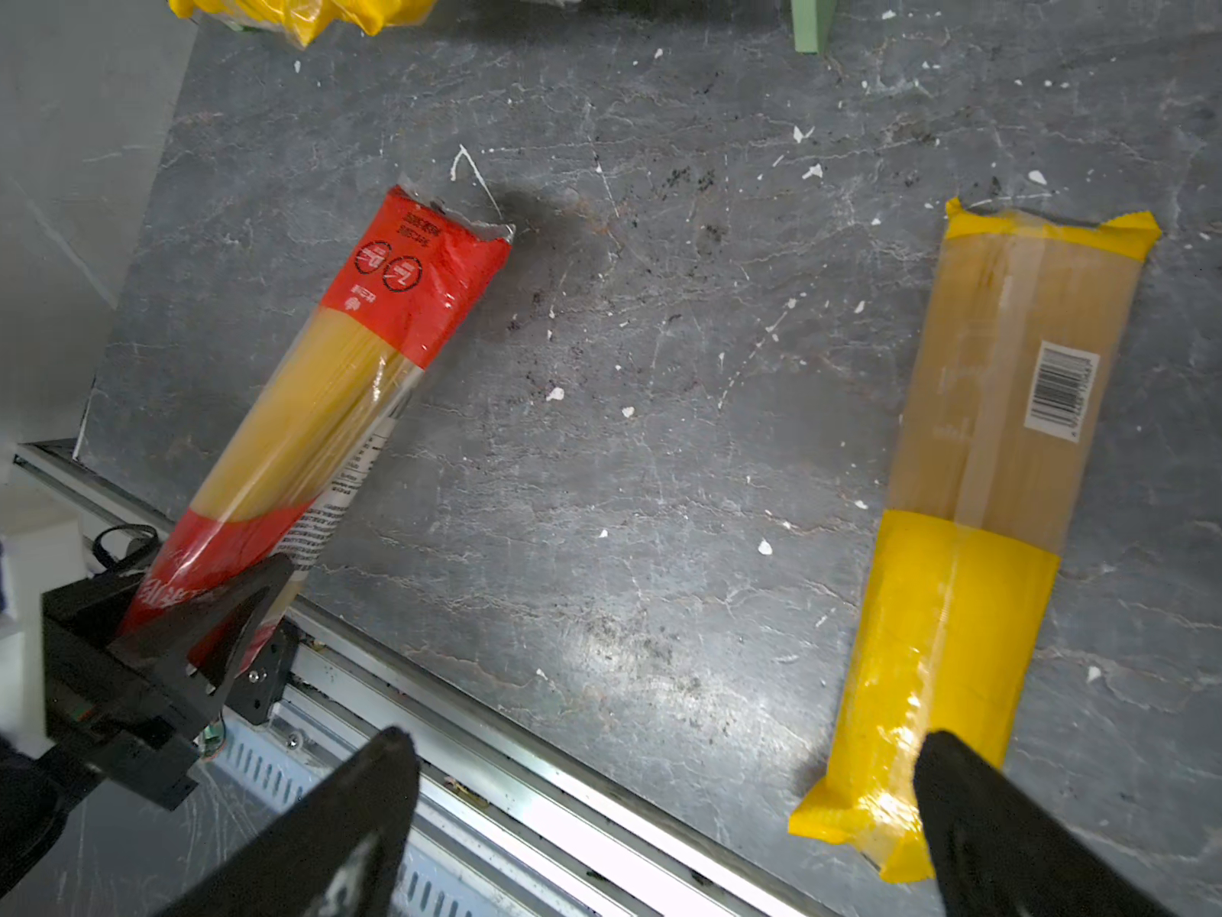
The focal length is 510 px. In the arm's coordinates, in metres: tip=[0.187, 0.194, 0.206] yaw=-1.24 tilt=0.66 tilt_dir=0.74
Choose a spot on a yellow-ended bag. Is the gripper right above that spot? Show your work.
Yellow-ended bag: at (1033, 281)
Spot straight below the gripper: (781, 607)
Gap right in the picture ≈ 0.118 m
Gap up in the picture ≈ 0.144 m
Picture right, in the arm's axes = (cos(yaw), sin(yaw)) = (cos(-1.24), sin(-1.24)) = (0.325, -0.946)
Picture up, in the arm's axes = (-sin(yaw), cos(yaw)) = (0.946, 0.325)
Move = gap right × picture right + gap up × picture up = 0.118 × (0.325, -0.946) + 0.144 × (0.946, 0.325) = (0.175, -0.065) m
New position = tip + move = (0.187, 0.194) + (0.175, -0.065) = (0.362, 0.129) m
Length of the move = √(0.175² + (-0.065)²) = 0.187 m
Lined up (within 0.02 m)? 0.187 ≥ 0.02, so no
